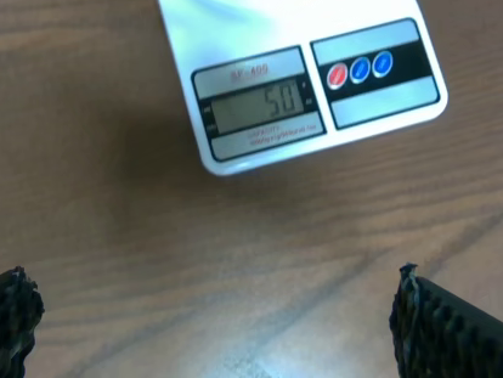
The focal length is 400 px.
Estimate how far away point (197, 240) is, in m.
0.23
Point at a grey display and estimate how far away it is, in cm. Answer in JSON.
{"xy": [269, 103], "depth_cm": 22.7}
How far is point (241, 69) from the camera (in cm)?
22.9
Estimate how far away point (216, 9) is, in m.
0.23
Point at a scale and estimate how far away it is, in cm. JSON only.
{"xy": [306, 61], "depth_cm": 23.1}
